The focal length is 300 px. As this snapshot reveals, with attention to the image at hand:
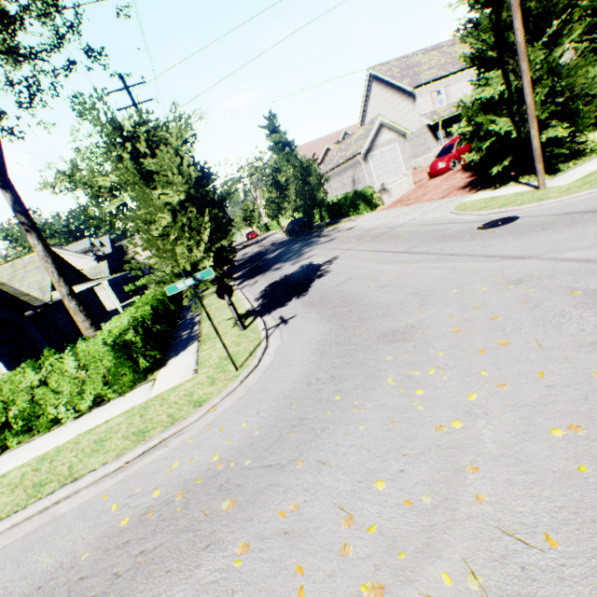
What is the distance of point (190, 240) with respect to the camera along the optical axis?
7.62 meters

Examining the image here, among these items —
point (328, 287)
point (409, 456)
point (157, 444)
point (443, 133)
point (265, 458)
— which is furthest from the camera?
point (443, 133)

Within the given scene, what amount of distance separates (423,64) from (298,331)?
36206 mm

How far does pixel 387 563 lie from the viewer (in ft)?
7.91

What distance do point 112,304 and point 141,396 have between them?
36724 mm

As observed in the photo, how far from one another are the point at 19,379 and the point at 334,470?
8168 mm

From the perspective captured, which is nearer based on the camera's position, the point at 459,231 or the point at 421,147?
the point at 459,231

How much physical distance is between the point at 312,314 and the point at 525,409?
5.48 m

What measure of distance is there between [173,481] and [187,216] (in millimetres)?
5102

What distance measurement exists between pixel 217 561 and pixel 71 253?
60.7m

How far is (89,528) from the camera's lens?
4129mm

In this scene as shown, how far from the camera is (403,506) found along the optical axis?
2.76 m

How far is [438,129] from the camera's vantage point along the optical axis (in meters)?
29.7

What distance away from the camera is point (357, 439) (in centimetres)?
368

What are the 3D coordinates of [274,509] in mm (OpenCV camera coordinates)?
(-259, 2299, 3248)

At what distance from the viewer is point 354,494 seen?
10.0 feet

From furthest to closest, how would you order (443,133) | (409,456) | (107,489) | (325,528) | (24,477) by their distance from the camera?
(443,133), (24,477), (107,489), (409,456), (325,528)

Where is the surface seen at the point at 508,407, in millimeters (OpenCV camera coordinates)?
(2311, 1194, 3279)

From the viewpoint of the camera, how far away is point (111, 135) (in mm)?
6980

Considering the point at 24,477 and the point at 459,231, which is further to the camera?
the point at 459,231

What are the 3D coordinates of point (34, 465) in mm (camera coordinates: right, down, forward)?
(-5538, 3499, 6273)

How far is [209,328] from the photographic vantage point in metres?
10.7

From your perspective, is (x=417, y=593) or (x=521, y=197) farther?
(x=521, y=197)
